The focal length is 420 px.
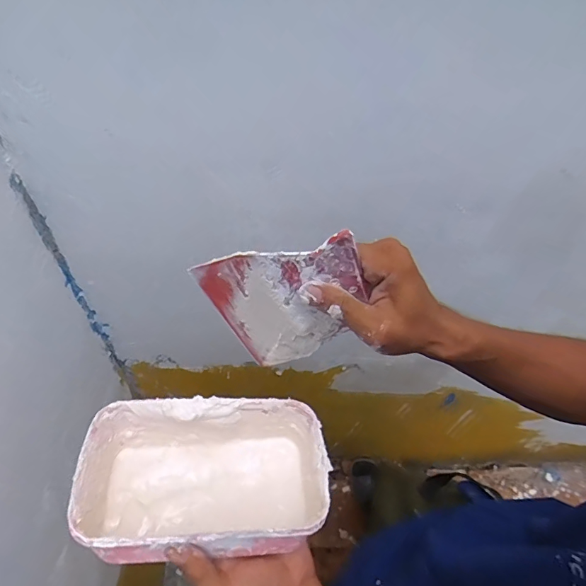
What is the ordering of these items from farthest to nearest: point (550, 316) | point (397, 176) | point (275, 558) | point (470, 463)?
point (470, 463)
point (550, 316)
point (397, 176)
point (275, 558)

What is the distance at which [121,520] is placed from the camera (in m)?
0.354

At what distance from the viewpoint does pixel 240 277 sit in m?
0.281

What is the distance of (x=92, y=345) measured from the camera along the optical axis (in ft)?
2.304

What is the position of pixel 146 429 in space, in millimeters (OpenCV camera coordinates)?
(-132, 123, 382)

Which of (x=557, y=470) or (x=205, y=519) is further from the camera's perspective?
(x=557, y=470)

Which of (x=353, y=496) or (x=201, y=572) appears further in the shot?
(x=353, y=496)

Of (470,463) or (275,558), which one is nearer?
(275,558)

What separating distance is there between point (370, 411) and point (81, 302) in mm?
776

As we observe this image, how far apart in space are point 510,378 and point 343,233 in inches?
8.43

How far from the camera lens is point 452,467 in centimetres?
155.6

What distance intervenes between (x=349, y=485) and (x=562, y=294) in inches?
38.60

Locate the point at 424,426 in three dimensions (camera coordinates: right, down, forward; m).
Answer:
(0.369, 0.372, 1.183)

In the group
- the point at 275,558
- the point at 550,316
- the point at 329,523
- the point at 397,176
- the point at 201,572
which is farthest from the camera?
the point at 329,523

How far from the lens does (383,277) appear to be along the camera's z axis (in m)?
0.283

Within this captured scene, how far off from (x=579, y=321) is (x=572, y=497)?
1247 mm

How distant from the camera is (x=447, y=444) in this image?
1.296 m

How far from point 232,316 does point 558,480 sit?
177.3 cm

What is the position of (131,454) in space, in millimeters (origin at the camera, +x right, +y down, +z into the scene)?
(-149, 148, 389)

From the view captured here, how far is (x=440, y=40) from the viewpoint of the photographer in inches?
14.11

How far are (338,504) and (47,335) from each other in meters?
1.122

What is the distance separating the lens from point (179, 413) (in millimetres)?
363

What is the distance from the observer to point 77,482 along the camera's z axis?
1.016 feet
